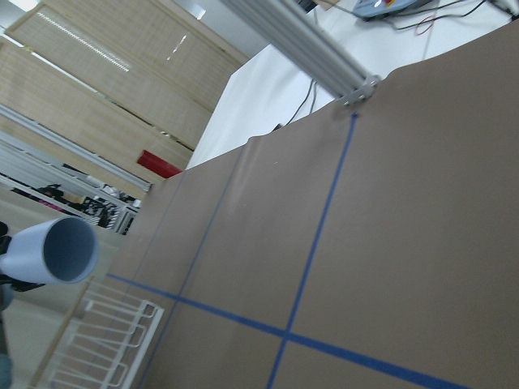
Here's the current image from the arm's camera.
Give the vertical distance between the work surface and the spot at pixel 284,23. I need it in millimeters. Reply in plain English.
Its height is 183 mm.
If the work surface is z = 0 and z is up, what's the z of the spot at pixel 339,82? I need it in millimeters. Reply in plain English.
Its height is 54 mm.
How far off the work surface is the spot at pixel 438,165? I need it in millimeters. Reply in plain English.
It's 0 mm up.
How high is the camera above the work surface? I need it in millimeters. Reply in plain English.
It's 329 mm up.
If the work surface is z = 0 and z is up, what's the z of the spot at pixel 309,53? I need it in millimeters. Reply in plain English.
Its height is 125 mm.
